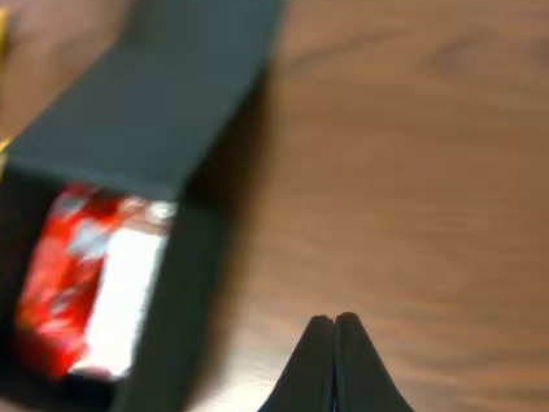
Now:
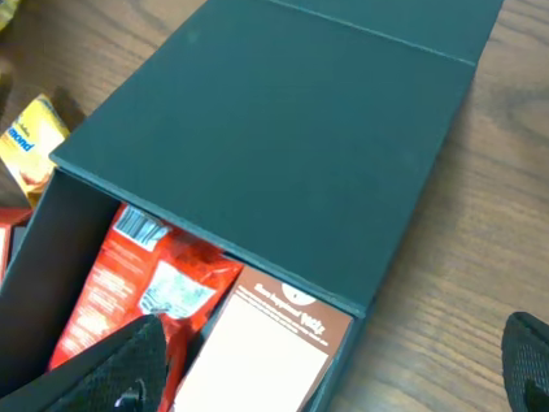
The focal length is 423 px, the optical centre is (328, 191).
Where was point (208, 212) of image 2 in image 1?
[91, 162]
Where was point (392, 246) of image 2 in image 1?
[202, 153]
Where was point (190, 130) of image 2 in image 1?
[85, 123]
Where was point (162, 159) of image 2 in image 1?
[66, 141]
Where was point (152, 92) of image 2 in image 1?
[64, 109]
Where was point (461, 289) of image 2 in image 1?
[287, 193]
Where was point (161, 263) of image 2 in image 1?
[81, 219]
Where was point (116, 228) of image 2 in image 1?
[54, 208]
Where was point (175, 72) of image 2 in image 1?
[80, 94]
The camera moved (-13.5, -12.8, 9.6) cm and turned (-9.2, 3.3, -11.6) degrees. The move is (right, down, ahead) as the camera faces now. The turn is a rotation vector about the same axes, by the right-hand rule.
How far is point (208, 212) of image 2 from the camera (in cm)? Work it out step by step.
Same point in image 1: (91, 162)
Lens distortion: small
With the camera's turn undone = (91, 162) rotated by (9.2, -3.3, 11.6) degrees = (68, 37)
Disparity in y = 37 - 212 = -175 px
Pixels from centre = 37 - 191 = -154 px
Depth = (focal length * move down - pixels from centre * move ahead) / disparity = (423 * (-12.8) - (-154) * 9.6) / (-175) = (-5414.4 - (-1478.4)) / (-175) = -3936 / (-175) = 22.5 cm
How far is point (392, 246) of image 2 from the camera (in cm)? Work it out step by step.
Same point in image 1: (202, 153)
Lens distortion: small
With the camera's turn undone = (202, 153) rotated by (9.2, -3.3, 11.6) degrees = (188, 53)
Disparity in x = 188 - 392 = -204 px
Pixels from centre = 188 - 328 = -140 px
Depth = (focal length * move right - pixels from centre * move ahead) / disparity = (423 * (-13.5) - (-140) * 9.6) / (-204) = (-5710.5 - (-1344)) / (-204) = -4366.5 / (-204) = 21.4 cm
